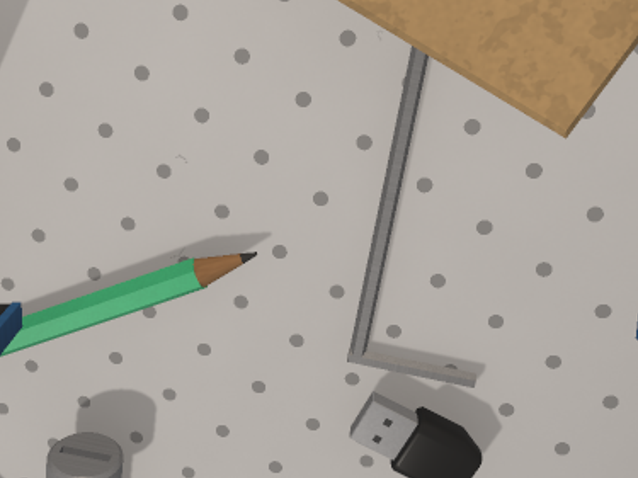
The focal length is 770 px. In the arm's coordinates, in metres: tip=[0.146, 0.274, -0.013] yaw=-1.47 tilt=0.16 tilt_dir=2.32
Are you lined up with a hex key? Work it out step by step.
Hex key: at (383, 242)
Going straight down, the gripper lands at: (339, 209)
Error right in the picture ≈ 0.010 m
Error up in the picture ≈ -0.006 m
Picture right, in the arm's axes = (cos(yaw), sin(yaw)) = (cos(-1.47), sin(-1.47)) = (0.101, -0.995)
Picture up, in the arm's axes = (-sin(yaw), cos(yaw)) = (0.995, 0.101)
Move = error right × picture right + error up × picture up = 0.010 × (0.101, -0.995) + (-0.006) × (0.995, 0.101) = (-0.005, -0.011) m
Target = tip + move = (0.146, 0.274) + (-0.005, -0.011) = (0.141, 0.263) m
Length of the move = √((-0.005)² + (-0.011)²) = 0.012 m
Lined up (within 0.02 m)? 0.012 < 0.02, so yes
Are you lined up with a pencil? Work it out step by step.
Pencil: at (84, 312)
Going straight down, the gripper lands at: (339, 209)
Error right in the picture ≈ -0.060 m
Error up in the picture ≈ -0.027 m
Picture right, in the arm's axes = (cos(yaw), sin(yaw)) = (cos(-1.47), sin(-1.47)) = (0.101, -0.995)
Picture up, in the arm's axes = (-sin(yaw), cos(yaw)) = (0.995, 0.101)
Move = error right × picture right + error up × picture up = -0.060 × (0.101, -0.995) + (-0.027) × (0.995, 0.101) = (-0.033, 0.057) m
Target = tip + move = (0.146, 0.274) + (-0.033, 0.057) = (0.113, 0.331) m
Length of the move = √((-0.033)² + 0.057²) = 0.066 m
Lined up (within 0.02 m)? 0.066 ≥ 0.02, so no
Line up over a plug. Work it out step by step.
Plug: at (417, 443)
Going straight down, the gripper lands at: (339, 209)
Error right in the picture ≈ 0.021 m
Error up in the picture ≈ -0.053 m
Picture right, in the arm's axes = (cos(yaw), sin(yaw)) = (cos(-1.47), sin(-1.47)) = (0.101, -0.995)
Picture up, in the arm's axes = (-sin(yaw), cos(yaw)) = (0.995, 0.101)
Move = error right × picture right + error up × picture up = 0.021 × (0.101, -0.995) + (-0.053) × (0.995, 0.101) = (-0.051, -0.026) m
Target = tip + move = (0.146, 0.274) + (-0.051, -0.026) = (0.095, 0.248) m
Length of the move = √((-0.051)² + (-0.026)²) = 0.057 m
Lined up before the move (within 0.02 m)? 0.057 ≥ 0.02, so no
